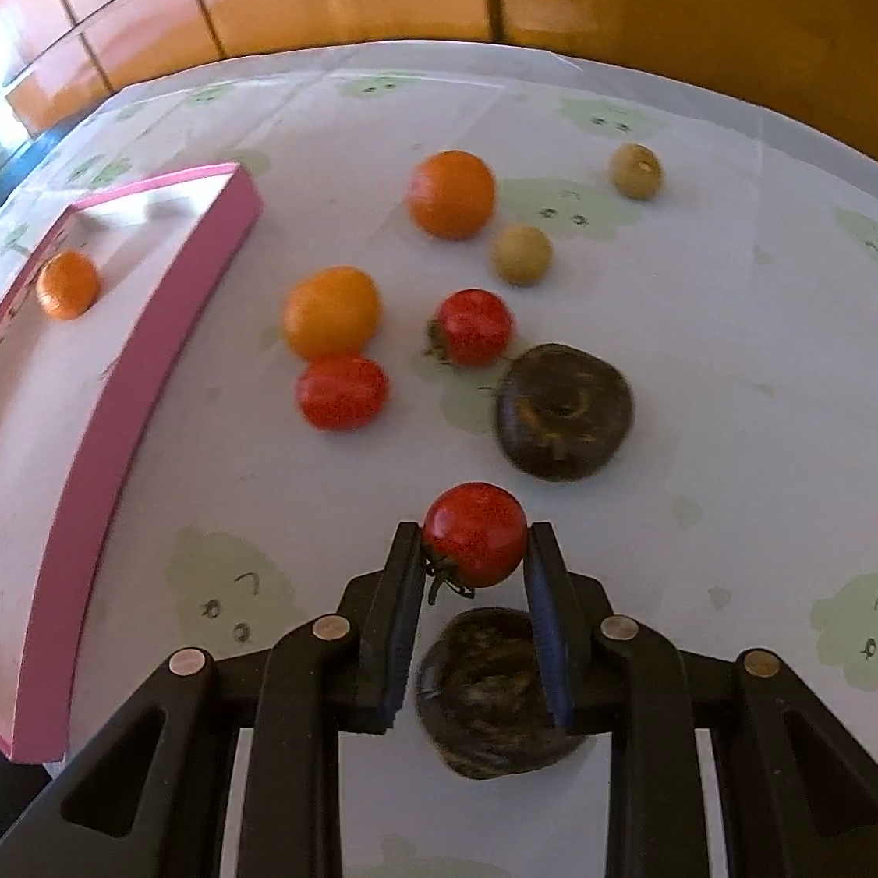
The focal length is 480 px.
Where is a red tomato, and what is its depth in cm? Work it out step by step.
Location: (342, 394)
Edge pixels: (339, 356), (344, 429)
Size in pixels = √((344 − 339)² + (429 − 356)²) = 73 px
Actual size ≈ 2.4 cm
Depth = focal length × actual size / size in pixels = 480 × 2.4 / 73 = 15.8 cm
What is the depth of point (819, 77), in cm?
21.3
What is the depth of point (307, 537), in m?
0.148
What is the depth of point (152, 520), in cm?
15.2
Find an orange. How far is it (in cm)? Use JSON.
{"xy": [451, 196], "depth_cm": 17.9}
